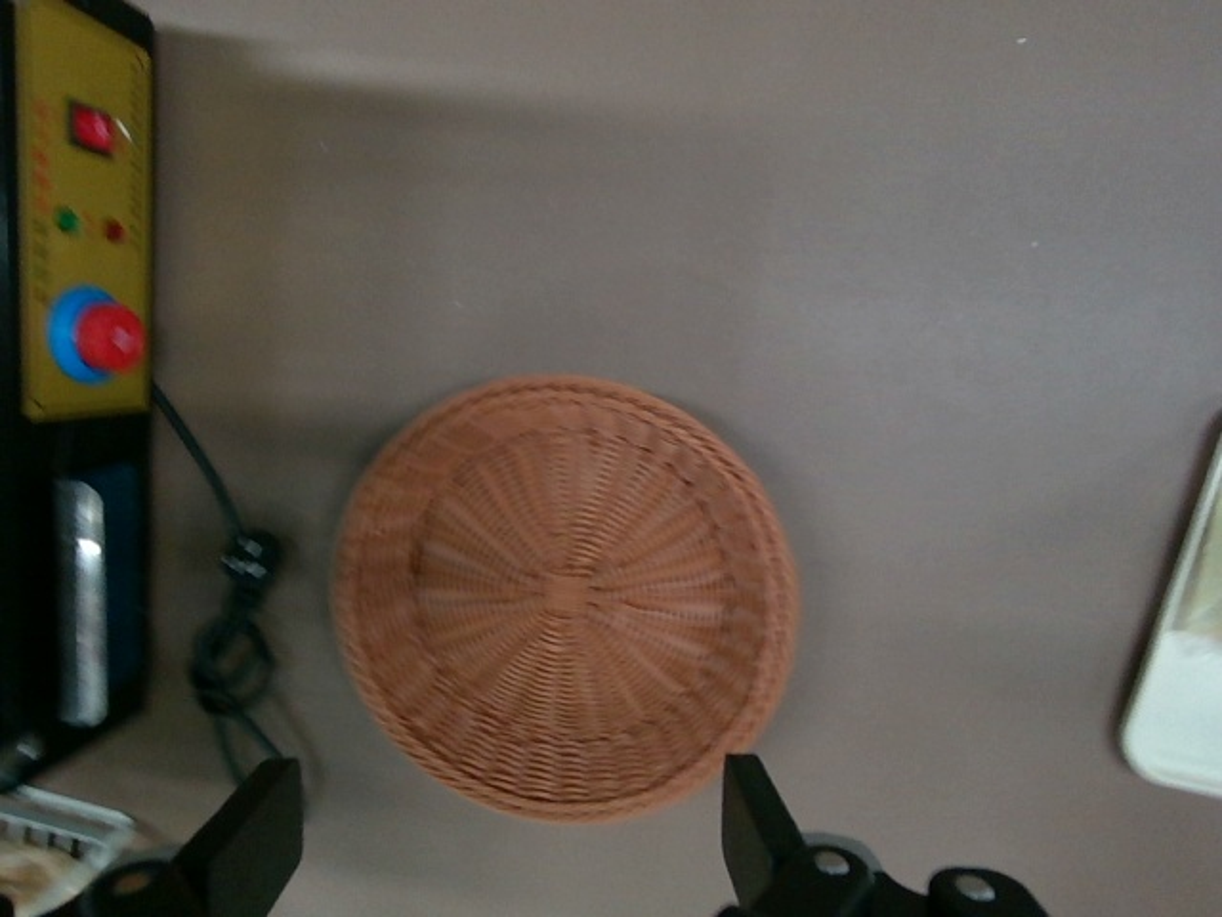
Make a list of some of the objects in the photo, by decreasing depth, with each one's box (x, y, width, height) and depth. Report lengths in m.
- white plastic basket: [0, 787, 136, 130], 0.538 m
- round wicker basket: [334, 376, 464, 445], 0.511 m
- yellow black control box: [15, 0, 138, 420], 0.429 m

